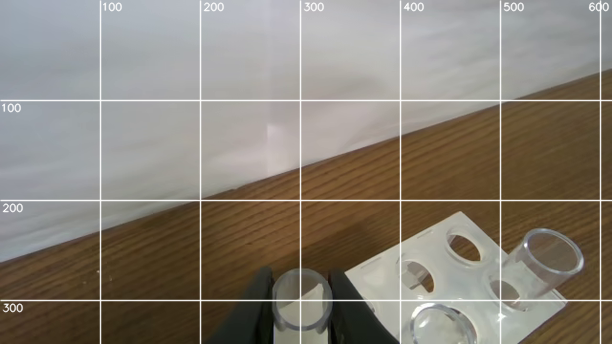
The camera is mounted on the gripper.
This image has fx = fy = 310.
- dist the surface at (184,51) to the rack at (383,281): 16.5 centimeters
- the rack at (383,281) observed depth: 12.4 centimeters
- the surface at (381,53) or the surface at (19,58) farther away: the surface at (381,53)
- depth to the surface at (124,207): 24.2 centimeters
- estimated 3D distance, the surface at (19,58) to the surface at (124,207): 12.4 centimeters
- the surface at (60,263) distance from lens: 22.4 centimeters
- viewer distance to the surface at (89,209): 22.9 centimeters
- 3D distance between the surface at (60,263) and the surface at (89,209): 4.3 centimeters
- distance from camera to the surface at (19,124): 17.1 centimeters
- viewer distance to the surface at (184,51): 18.3 centimeters
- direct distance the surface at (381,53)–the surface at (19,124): 24.7 centimeters
